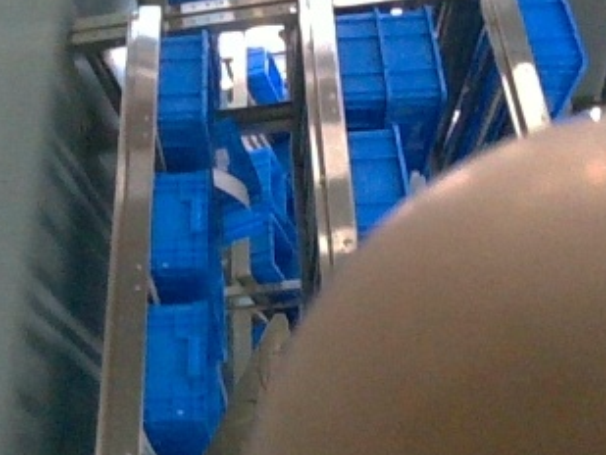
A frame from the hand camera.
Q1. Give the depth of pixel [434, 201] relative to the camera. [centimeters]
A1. 7.7

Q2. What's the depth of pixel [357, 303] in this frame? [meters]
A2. 0.075

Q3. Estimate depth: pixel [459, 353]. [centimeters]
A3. 6.6

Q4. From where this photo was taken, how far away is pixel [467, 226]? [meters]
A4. 0.071

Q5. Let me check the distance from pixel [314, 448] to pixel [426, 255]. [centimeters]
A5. 2.0

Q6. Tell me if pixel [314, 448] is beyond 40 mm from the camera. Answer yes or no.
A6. Yes

